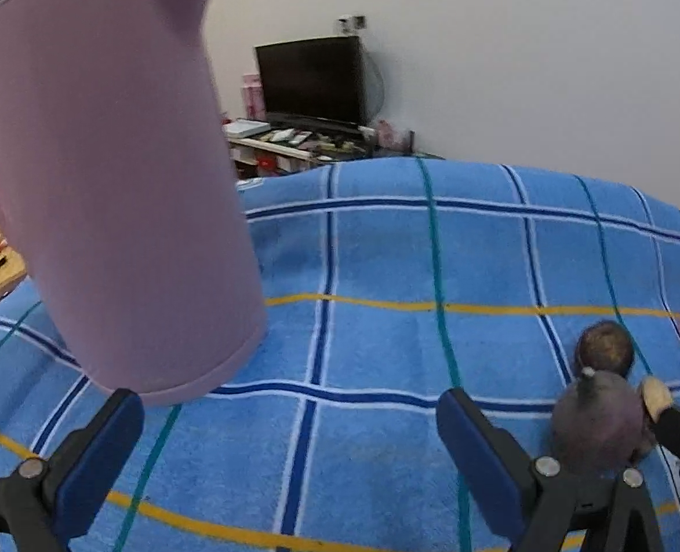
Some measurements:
the tall lilac kettle seen at column 107, row 185 vs the surface at column 585, row 347 nearer	the tall lilac kettle seen at column 107, row 185
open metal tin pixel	not in the image
